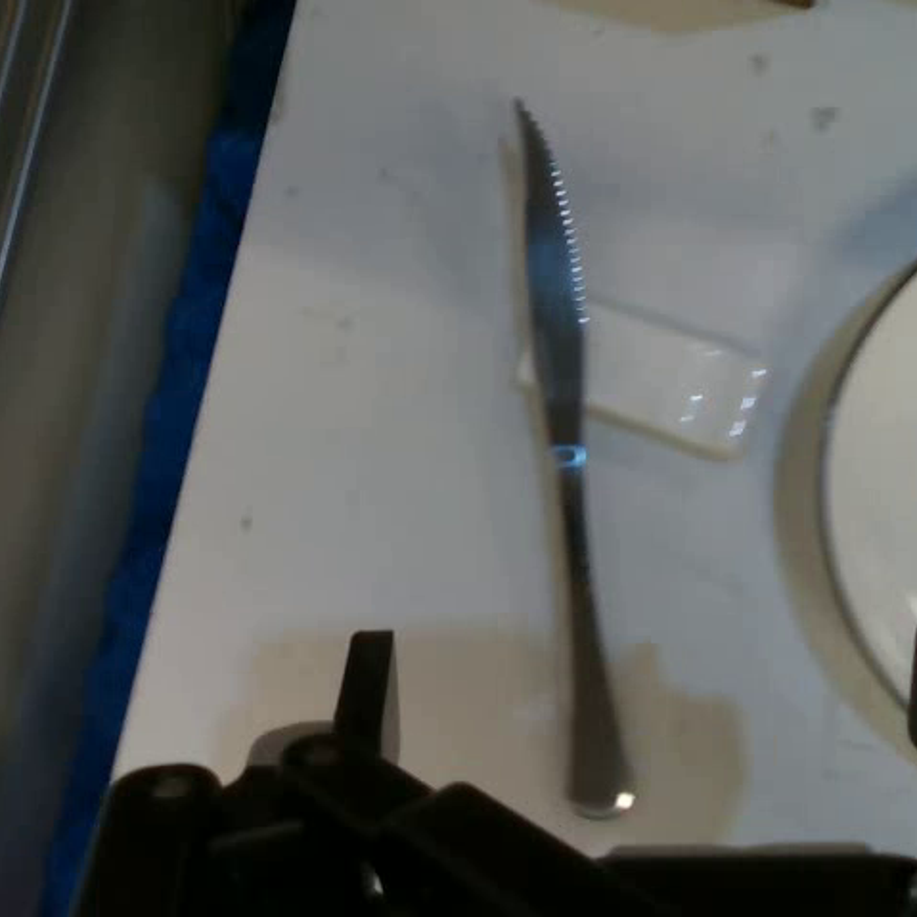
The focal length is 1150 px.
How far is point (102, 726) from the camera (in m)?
0.627
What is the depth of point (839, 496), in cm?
33.3
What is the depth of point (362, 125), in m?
0.401
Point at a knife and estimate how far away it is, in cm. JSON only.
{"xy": [567, 439], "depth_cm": 36.6}
